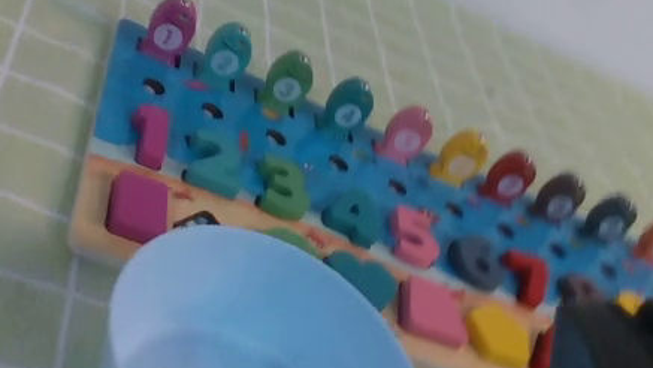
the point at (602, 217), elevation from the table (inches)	0.8
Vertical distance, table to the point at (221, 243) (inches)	1.7
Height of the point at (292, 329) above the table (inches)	0.8
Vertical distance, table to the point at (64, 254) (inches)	0.0
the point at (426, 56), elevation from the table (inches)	0.0
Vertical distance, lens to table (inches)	10.2
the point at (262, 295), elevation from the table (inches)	1.0
